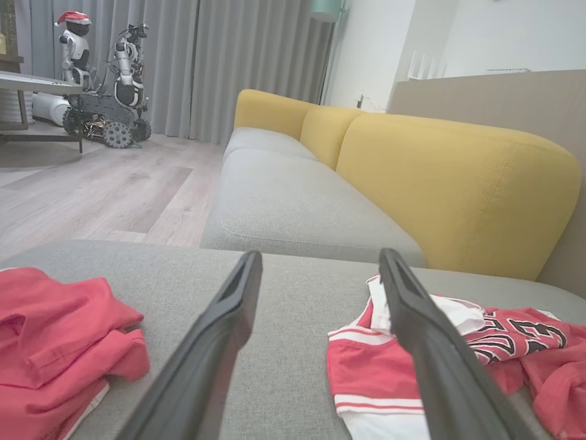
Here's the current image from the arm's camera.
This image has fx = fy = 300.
> Distance from camera to the table near (0, 80) minus distance to the grey seat near (287, 201): what is it? (in cm)
66.9 cm
> The spot at pixel (367, 289) and the spot at pixel (269, 96): which one is nearer to the camera?
the spot at pixel (367, 289)
> Does the gap between the lens and the spot at pixel (51, 40) exceed 630 cm? True or false?
false
> is the spot at pixel (93, 388) further away than 15 cm from cam
True or false?
true
> Estimate, in the real 3D scene, the distance from the grey seat near (287, 201) to the table near (0, 80). (in cm)
164.5 cm
> i need the depth for the spot at pixel (113, 402)
(in cm)
22.3 cm
